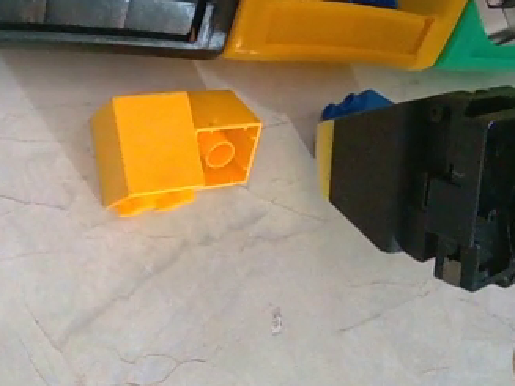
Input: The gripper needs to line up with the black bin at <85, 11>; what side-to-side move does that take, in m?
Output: left: 0.043
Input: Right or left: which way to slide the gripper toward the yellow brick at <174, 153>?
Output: left
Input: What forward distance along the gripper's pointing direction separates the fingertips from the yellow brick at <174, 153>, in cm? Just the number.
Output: 13.6
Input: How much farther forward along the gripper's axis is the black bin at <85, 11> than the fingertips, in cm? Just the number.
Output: 15.5
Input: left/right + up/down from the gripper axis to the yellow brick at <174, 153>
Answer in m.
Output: left: 0.010 / down: 0.047
